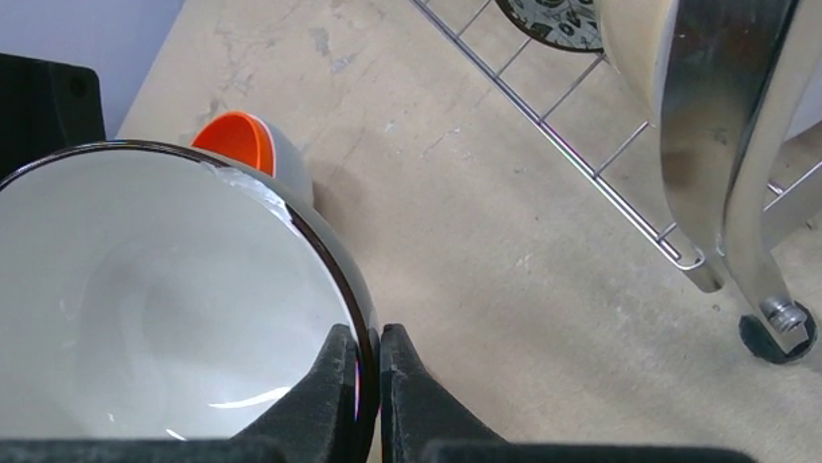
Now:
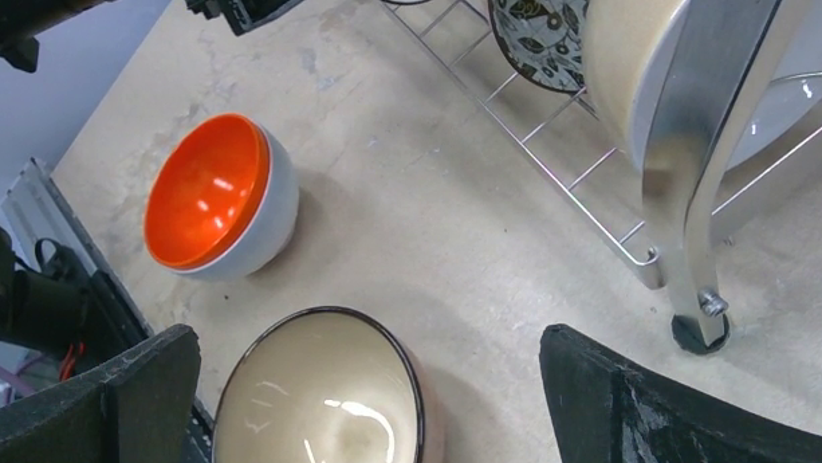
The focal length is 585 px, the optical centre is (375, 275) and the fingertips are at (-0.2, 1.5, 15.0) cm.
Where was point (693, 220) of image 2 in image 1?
[737, 212]
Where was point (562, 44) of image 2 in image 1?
out of view
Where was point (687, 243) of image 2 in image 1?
[730, 244]
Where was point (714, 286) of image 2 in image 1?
[783, 293]
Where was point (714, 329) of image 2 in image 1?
[792, 338]
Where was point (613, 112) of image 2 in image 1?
[634, 72]
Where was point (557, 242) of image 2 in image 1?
[596, 229]
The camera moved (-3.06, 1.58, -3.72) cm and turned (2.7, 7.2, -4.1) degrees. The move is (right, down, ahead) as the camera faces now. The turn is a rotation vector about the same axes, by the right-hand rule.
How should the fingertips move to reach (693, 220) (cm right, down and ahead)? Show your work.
Same point in image 1: (737, 212)
Lens distortion: small
Without the rotation = (737, 212) rotated by (-2.7, -7.2, 4.1) degrees = (644, 265)
Disparity in x = 644 - 693 = -49 px
Pixels from centre = 644 - 375 = 269 px
Depth = (focal length * move right - pixels from centre * move ahead) / disparity = (585 * (-3.06) - 269 * (-3.72)) / (-49) = (-1790.1 - (-1000.68)) / (-49) = -789.42 / (-49) = 16.1 cm
Right of the camera = (x - centre x) * depth / focal length = (693 - 375) * 16.1 / 585 = 8.8 cm
Down from the camera = (y - centre y) * depth / focal length = (220 - 275) * 16.1 / 585 = -1.5 cm
From the fingertips = (right, down, depth) - fingertips = (8.8, -1.5, 16.1) - (-0.2, 1.5, 15.0) = (9.0, -3.0, 1.1) cm
Would the fingertips close on that exact spot? no
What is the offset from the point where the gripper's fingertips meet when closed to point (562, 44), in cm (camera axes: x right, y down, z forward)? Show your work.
Same point in image 1: out of view, so can't triangulate
Depth ≈ 29.6 cm
Right of the camera = (x - centre x) * depth / focal length = (562 - 375) * 29.6 / 585 = 9.5 cm
Down from the camera = (y - centre y) * depth / focal length = (44 - 275) * 29.6 / 585 = -11.7 cm
From the fingertips = (right, down, depth) - fingertips = (9.5, -11.7, 29.6) - (-0.2, 1.5, 15.0) = (9.7, -13.2, 14.6) cm
Would the fingertips close on that exact spot? no
